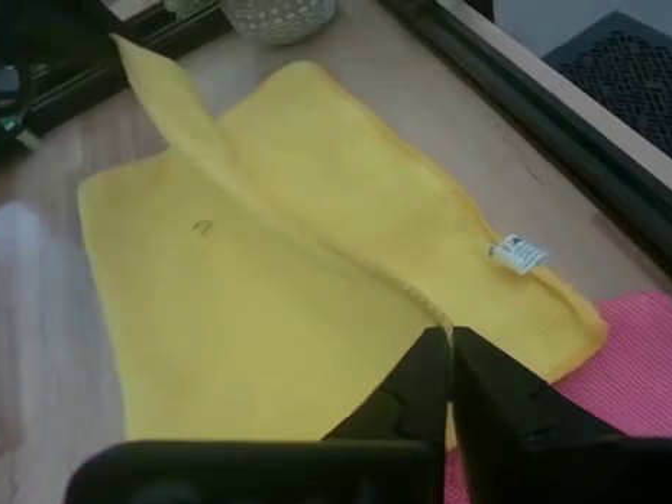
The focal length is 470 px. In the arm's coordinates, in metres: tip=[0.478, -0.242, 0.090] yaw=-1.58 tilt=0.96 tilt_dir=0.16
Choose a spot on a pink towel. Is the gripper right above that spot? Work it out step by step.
Pink towel: pixel (669, 383)
Spot straight below the gripper: (482, 439)
Gap right in the picture ≈ 0.071 m
Gap up in the picture ≈ 0.015 m
Picture right, in the arm's axes = (cos(yaw), sin(yaw)) = (cos(-1.58), sin(-1.58)) = (-0.009, -1.000)
Picture up, in the arm's axes = (-sin(yaw), cos(yaw)) = (1.000, -0.009)
Move = gap right × picture right + gap up × picture up = 0.071 × (-0.009, -1.000) + 0.015 × (1.000, -0.009) = (0.014, -0.071) m
Goal = tip + move = (0.478, -0.242) + (0.014, -0.071) = (0.492, -0.313) m
Distance to move = √(0.014² + (-0.071)²) = 0.072 m
Lined up (within 0.02 m)? 0.072 ≥ 0.02, so no
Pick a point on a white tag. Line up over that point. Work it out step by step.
White tag: pixel (516, 254)
Spot straight below the gripper: (482, 439)
Gap right in the picture ≈ 0.023 m
Gap up in the picture ≈ 0.079 m
Picture right, in the arm's axes = (cos(yaw), sin(yaw)) = (cos(-1.58), sin(-1.58)) = (-0.009, -1.000)
Picture up, in the arm's axes = (-sin(yaw), cos(yaw)) = (1.000, -0.009)
Move = gap right × picture right + gap up × picture up = 0.023 × (-0.009, -1.000) + 0.079 × (1.000, -0.009) = (0.079, -0.024) m
Goal = tip + move = (0.478, -0.242) + (0.079, -0.024) = (0.557, -0.266) m
Distance to move = √(0.079² + (-0.024)²) = 0.083 m
Already lined up (within 0.02 m)? 0.083 ≥ 0.02, so no
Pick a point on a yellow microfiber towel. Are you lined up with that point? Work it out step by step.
Yellow microfiber towel: pixel (287, 239)
Spot straight below the gripper: (482, 439)
Gap right in the picture ≈ -0.098 m
Gap up in the picture ≈ 0.112 m
Picture right, in the arm's axes = (cos(yaw), sin(yaw)) = (cos(-1.58), sin(-1.58)) = (-0.009, -1.000)
Picture up, in the arm's axes = (-sin(yaw), cos(yaw)) = (1.000, -0.009)
Move = gap right × picture right + gap up × picture up = -0.098 × (-0.009, -1.000) + 0.112 × (1.000, -0.009) = (0.113, 0.097) m
Goal = tip + move = (0.478, -0.242) + (0.113, 0.097) = (0.591, -0.145) m
Distance to move = √(0.113² + 0.097²) = 0.149 m
Lined up (within 0.02 m)? 0.149 ≥ 0.02, so no
